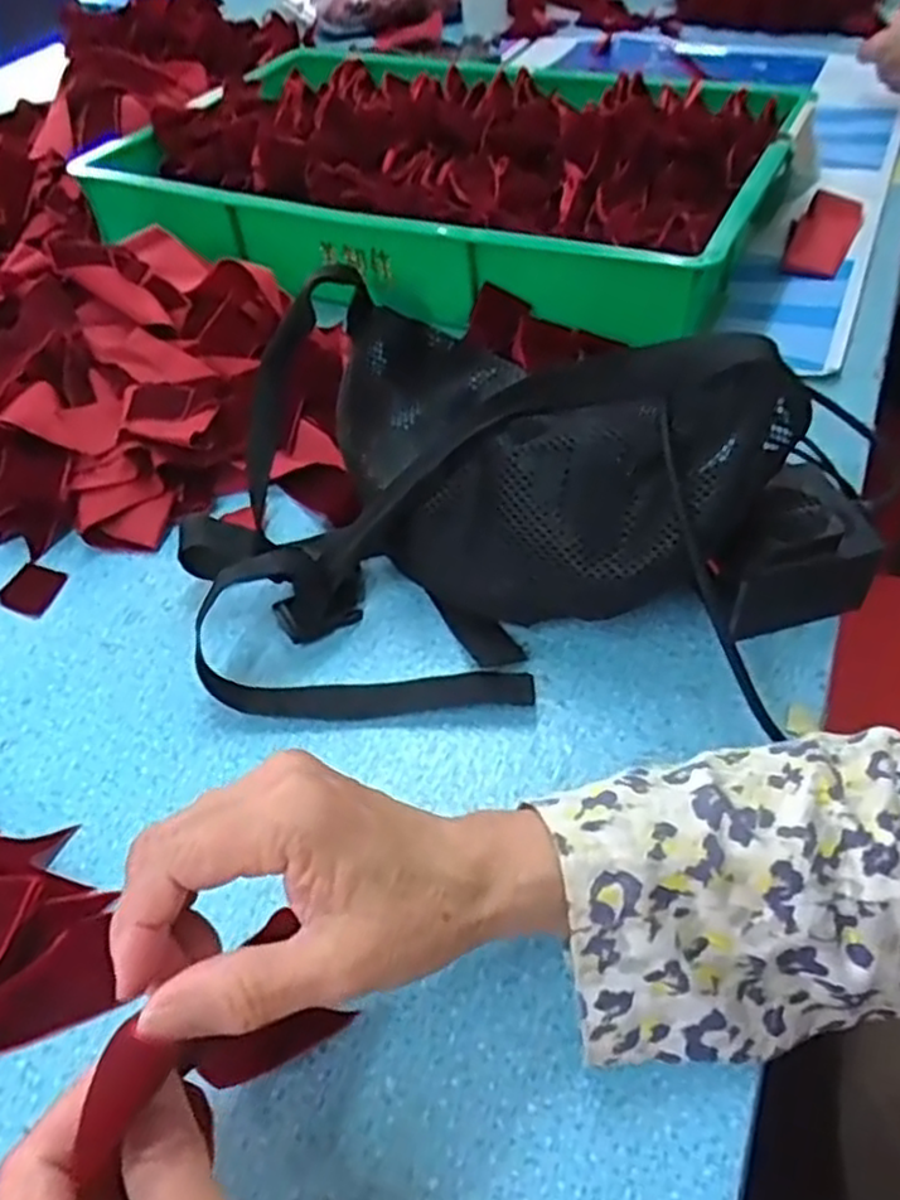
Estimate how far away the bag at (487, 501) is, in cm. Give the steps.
Edge pixels: (183, 523), (882, 555)
Physical span ~ 35.2 cm
Span in pixels = sqrt((882 - 183)**2 + (555 - 523)**2) = 700 px
Focal length ~ 850 px
Distance = focal length * physical span / span in pixels = 850 * 35.2 / 700 = 42.7 cm
